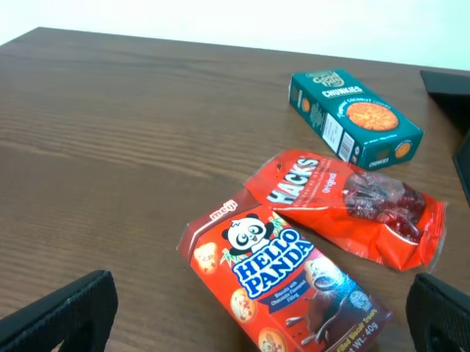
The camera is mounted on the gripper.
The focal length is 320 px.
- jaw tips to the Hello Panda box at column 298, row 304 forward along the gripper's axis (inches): 2.7
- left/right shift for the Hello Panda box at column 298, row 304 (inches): 0.9 to the right
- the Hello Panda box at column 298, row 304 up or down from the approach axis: down
